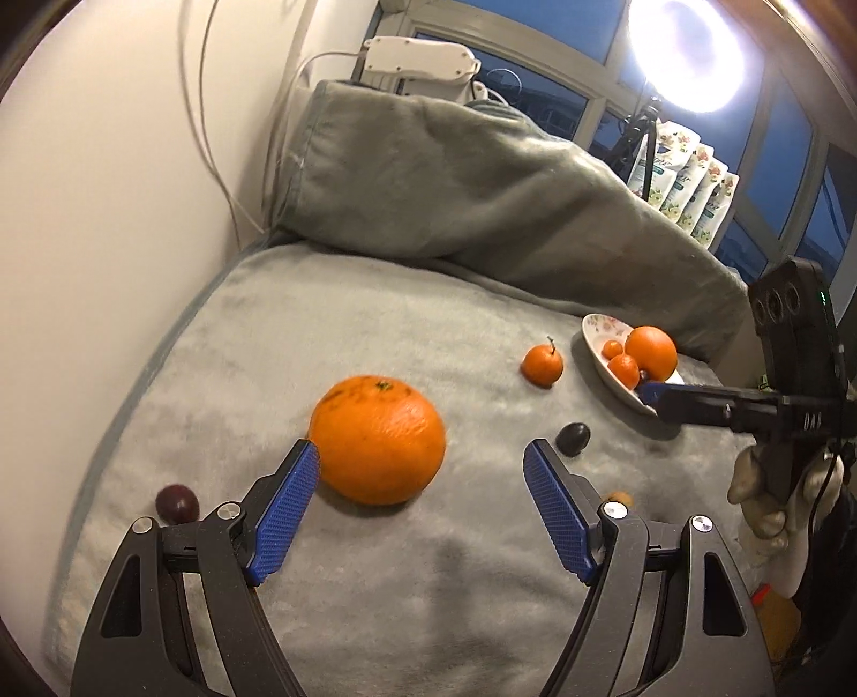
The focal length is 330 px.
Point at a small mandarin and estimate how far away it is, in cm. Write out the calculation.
Pixel: (542, 365)
Endpoints: (529, 349), (559, 379)
Size in the image = √((559 − 529)² + (379 − 349)²) = 42 px
True size ≈ 3.7 cm
Depth = focal length × true size / size in the image = 330 × 3.7 / 42 = 29.1 cm
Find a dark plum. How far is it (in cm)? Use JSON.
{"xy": [573, 438], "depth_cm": 21.9}
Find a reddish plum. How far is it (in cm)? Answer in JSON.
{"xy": [178, 502], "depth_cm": 11.0}
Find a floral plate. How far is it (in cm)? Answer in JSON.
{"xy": [594, 327], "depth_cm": 36.0}
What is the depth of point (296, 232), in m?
0.316
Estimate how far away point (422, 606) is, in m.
0.121
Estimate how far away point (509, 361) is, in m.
0.292
